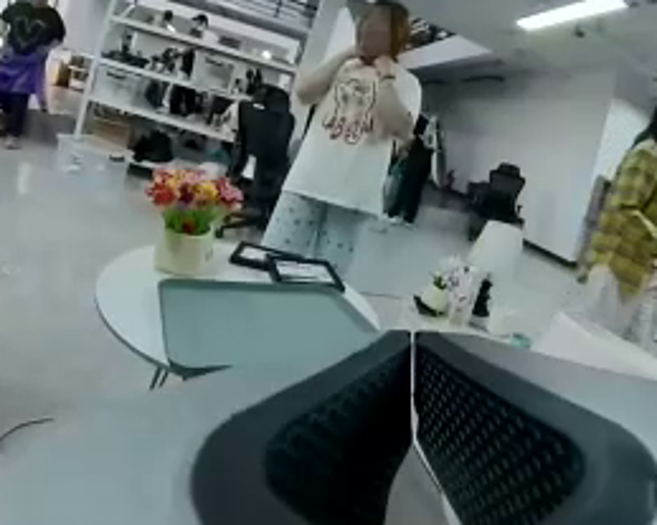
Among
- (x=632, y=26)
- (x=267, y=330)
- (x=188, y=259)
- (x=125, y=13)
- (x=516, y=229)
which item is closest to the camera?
(x=267, y=330)

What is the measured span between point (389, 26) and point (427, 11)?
376.1cm

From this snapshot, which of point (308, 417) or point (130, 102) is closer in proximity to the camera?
point (308, 417)

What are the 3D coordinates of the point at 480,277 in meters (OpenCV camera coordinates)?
(0.528, 0.072, 1.305)

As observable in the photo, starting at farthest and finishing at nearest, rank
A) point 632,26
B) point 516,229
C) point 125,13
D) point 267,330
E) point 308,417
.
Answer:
point 125,13, point 632,26, point 516,229, point 267,330, point 308,417

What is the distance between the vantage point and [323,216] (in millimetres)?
1410

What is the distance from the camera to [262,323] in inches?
24.81

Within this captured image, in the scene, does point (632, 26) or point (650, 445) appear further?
point (632, 26)

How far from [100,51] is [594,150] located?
561.8cm

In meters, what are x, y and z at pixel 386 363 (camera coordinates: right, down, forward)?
(0.015, 0.028, 0.108)

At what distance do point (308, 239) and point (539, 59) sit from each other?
462.7 cm

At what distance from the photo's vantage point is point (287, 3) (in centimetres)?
418.2

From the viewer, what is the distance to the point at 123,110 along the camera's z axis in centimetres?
328.1

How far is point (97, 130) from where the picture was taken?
10.802 ft

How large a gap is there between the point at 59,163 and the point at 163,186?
3173 mm

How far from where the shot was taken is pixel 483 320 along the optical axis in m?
1.334

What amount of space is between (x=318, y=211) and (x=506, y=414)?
1339mm

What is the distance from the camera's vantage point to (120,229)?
2417 millimetres

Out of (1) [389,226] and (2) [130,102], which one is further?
(1) [389,226]

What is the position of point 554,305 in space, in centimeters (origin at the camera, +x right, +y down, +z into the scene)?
(190.7, 46.7, 303.4)

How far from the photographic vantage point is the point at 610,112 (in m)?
3.698

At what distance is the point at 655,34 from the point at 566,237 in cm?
270.7

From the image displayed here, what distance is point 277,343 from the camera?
0.588m
